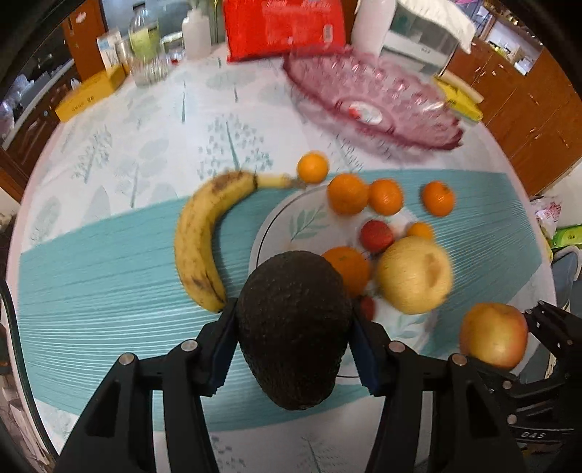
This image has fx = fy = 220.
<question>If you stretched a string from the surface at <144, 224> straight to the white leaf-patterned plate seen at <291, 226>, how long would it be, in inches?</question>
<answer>Approximately 6 inches.</answer>
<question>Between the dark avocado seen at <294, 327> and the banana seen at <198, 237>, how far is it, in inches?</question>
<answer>Approximately 5 inches.</answer>
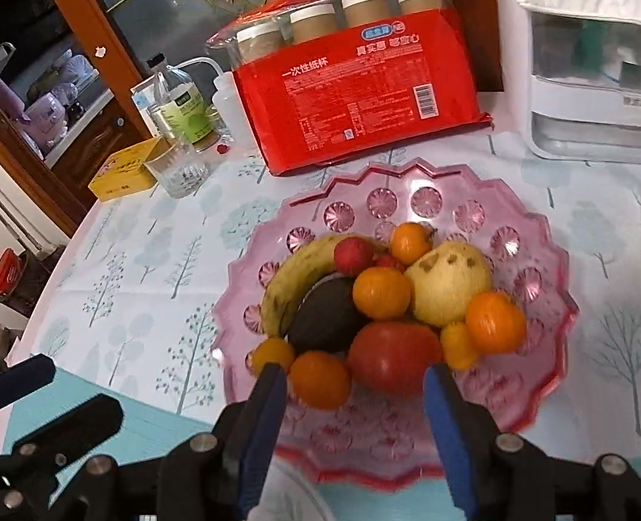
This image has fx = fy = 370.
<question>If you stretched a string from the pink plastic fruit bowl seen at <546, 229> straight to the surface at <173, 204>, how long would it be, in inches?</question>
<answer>Approximately 20 inches.</answer>
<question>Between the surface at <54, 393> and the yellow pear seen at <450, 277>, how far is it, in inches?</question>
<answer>Approximately 21 inches.</answer>
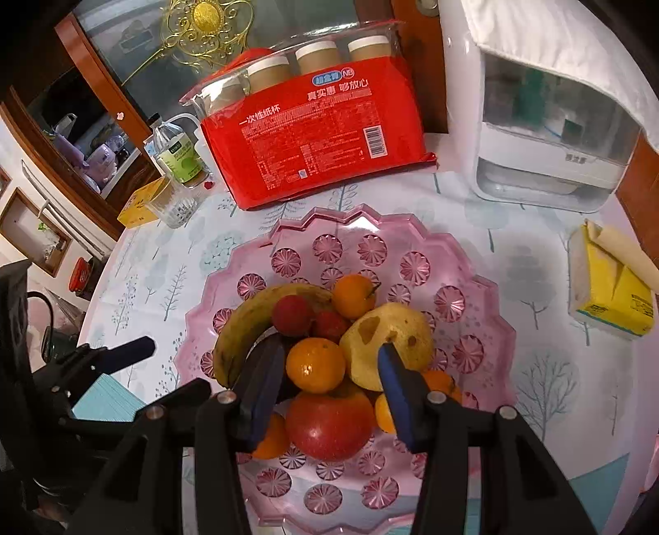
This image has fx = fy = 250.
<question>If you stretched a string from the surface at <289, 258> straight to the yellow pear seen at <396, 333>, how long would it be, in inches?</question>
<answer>Approximately 5 inches.</answer>
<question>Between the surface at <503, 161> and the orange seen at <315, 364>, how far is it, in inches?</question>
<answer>Approximately 10 inches.</answer>
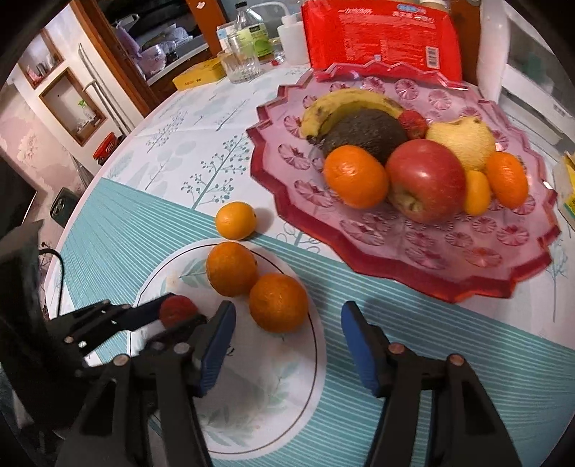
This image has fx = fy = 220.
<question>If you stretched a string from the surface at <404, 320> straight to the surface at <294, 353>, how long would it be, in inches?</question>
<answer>Approximately 3 inches.</answer>
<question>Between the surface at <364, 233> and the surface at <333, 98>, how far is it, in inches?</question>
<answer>Approximately 5 inches.</answer>
